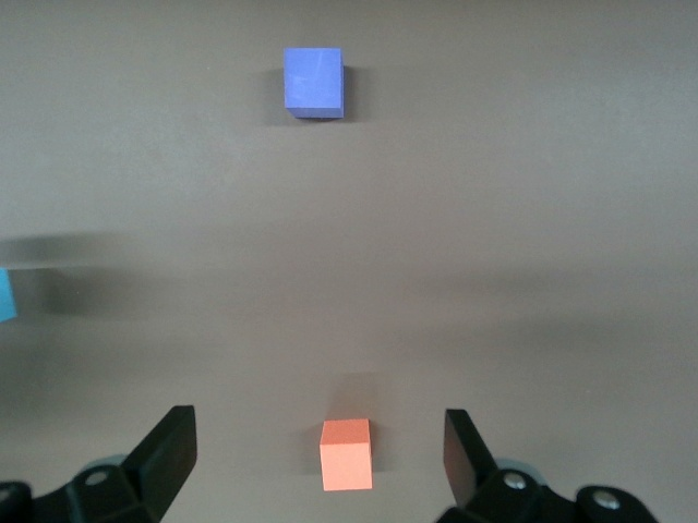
[request] Suppose you tipped the photo onto its side so its top edge faced right. Which of the orange block at (x=346, y=453) or the purple block at (x=313, y=82) would sit nearer the left edge?
[reply] the orange block
[request] After a quarter turn clockwise of the image, which of the orange block at (x=346, y=453) or the purple block at (x=313, y=82) lies closer to the right edge?
[reply] the purple block
